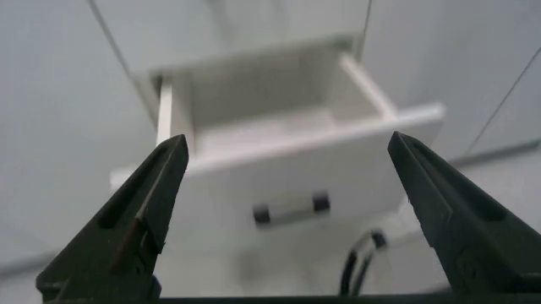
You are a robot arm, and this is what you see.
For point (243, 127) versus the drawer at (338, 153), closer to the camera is the drawer at (338, 153).
